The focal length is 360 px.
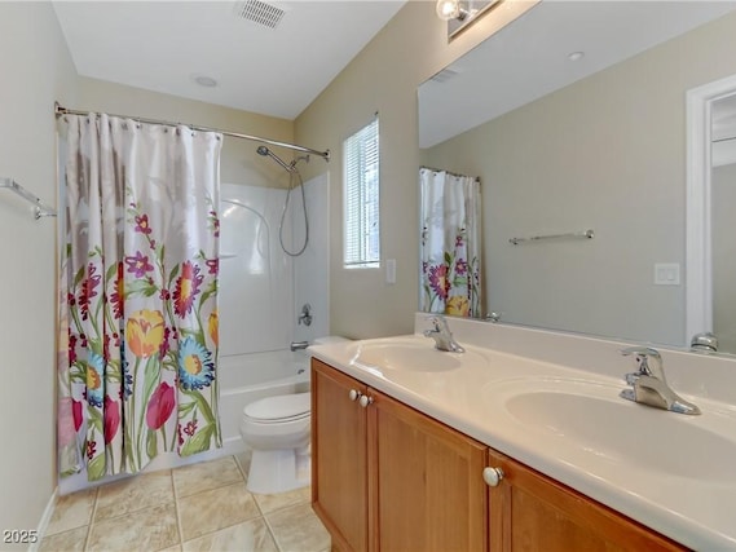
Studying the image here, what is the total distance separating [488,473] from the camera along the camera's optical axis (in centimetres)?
66

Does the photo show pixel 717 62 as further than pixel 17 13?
No

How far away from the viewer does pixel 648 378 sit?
0.76m

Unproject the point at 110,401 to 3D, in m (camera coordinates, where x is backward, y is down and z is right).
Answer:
(-1.84, 0.63, -1.30)

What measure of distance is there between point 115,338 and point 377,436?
1564 millimetres

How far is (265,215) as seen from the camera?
9.98 feet

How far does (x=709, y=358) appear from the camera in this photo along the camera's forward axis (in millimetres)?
779

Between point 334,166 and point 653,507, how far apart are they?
2.34 metres

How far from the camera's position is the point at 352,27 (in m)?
1.90

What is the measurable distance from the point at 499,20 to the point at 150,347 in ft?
7.19

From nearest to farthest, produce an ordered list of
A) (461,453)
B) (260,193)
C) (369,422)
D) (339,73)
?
1. (461,453)
2. (369,422)
3. (339,73)
4. (260,193)

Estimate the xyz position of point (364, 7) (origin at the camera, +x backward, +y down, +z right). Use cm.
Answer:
(-175, -132, -2)

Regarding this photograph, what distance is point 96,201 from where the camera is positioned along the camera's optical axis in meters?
1.85

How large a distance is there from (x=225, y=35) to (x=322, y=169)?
0.95 m

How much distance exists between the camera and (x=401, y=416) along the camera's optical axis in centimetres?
92

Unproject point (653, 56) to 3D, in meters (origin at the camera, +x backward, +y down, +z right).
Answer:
(-0.90, -0.56, 0.73)

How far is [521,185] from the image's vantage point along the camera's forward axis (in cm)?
125

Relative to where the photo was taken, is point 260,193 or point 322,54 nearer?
point 322,54

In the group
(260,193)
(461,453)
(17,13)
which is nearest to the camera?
(461,453)

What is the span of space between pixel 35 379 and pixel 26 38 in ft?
4.30

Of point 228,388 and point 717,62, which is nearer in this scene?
point 717,62

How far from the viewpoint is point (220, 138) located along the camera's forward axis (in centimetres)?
216

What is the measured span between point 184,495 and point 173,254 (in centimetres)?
125
